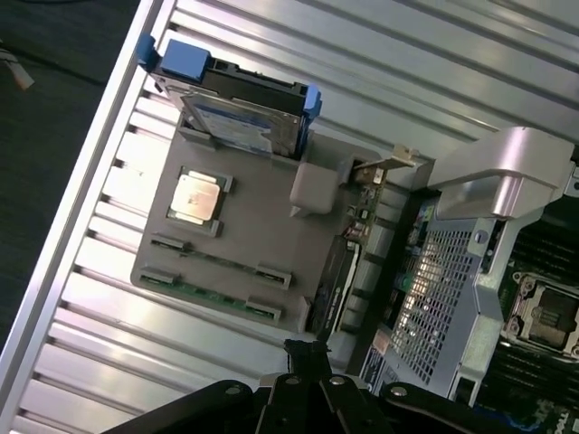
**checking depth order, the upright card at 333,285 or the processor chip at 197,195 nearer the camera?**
It looks like the upright card is nearer.

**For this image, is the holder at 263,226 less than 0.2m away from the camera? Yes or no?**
no

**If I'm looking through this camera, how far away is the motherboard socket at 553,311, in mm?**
Estimated at 364mm.

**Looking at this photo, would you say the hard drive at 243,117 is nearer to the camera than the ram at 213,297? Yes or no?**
yes

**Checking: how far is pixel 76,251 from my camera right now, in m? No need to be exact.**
About 0.37m.

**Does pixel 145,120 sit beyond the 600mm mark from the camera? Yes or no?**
no

